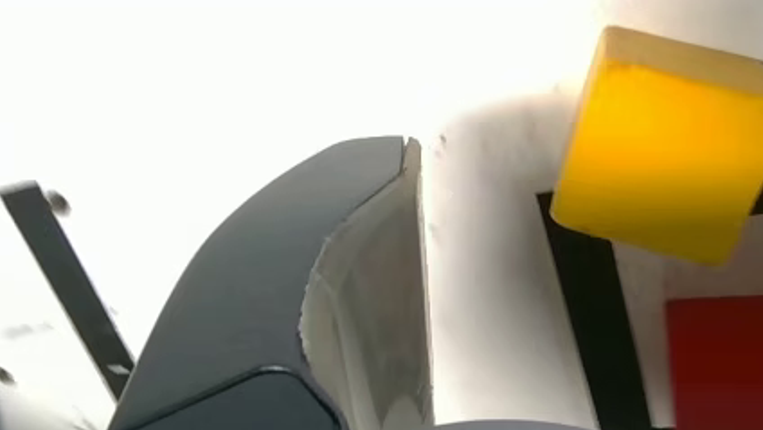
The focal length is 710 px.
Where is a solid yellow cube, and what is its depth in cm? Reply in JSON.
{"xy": [682, 123], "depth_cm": 14.6}
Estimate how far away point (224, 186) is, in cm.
23.0
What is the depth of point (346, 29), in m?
0.198
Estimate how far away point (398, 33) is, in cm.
19.5
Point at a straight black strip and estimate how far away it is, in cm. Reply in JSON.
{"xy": [27, 207], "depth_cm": 25.6}
